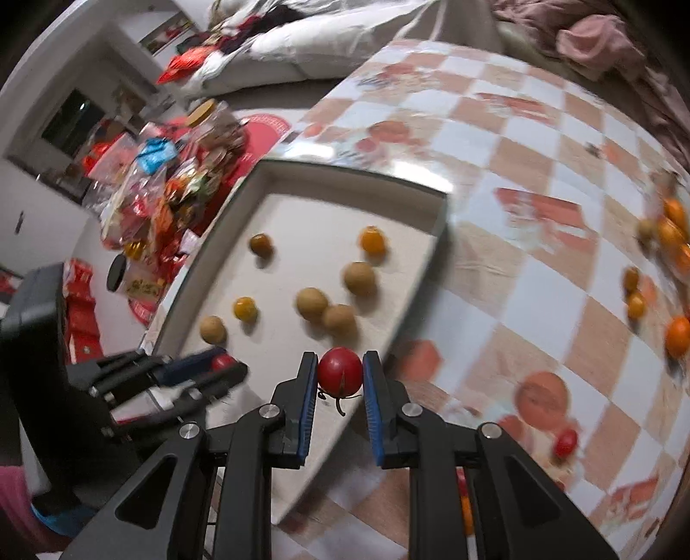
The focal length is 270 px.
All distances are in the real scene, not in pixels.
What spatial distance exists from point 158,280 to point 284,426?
666 mm

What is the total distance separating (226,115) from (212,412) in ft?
2.489

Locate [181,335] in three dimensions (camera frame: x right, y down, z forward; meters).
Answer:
(-0.175, 0.046, 0.257)

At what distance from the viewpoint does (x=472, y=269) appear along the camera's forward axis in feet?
0.606

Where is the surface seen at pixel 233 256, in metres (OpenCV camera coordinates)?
(-0.113, -0.040, 0.266)

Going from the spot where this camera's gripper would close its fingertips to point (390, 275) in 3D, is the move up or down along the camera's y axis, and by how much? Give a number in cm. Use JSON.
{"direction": "up", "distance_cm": 5.1}

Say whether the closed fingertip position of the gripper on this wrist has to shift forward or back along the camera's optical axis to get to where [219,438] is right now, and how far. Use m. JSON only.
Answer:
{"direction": "back", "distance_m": 0.060}

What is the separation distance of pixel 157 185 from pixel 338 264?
0.675 meters

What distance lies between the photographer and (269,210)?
270 mm

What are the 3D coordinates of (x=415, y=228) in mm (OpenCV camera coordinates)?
(63, -55, 209)

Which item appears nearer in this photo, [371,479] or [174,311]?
[371,479]

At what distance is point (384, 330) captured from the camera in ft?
0.632

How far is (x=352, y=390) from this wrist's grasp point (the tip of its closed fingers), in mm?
17

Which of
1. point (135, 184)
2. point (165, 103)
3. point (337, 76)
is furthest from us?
point (165, 103)

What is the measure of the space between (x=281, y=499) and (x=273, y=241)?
0.242 m

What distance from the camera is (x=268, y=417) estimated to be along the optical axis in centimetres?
7.6

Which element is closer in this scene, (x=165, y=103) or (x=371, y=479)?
(x=371, y=479)

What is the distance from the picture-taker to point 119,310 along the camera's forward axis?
4.641ft

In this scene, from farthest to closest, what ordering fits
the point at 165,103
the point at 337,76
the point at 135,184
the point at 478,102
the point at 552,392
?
the point at 165,103 > the point at 337,76 > the point at 135,184 > the point at 478,102 > the point at 552,392

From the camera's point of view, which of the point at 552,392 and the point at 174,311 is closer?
the point at 552,392

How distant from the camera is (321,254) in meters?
0.229

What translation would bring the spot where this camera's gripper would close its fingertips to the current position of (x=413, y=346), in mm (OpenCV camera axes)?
(53, 1, 55)

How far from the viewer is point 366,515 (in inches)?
6.03

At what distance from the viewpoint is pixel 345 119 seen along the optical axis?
0.284 meters

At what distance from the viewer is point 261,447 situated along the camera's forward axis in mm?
63

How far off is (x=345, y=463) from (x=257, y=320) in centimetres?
14.3

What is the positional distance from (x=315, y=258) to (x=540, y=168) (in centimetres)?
24.2
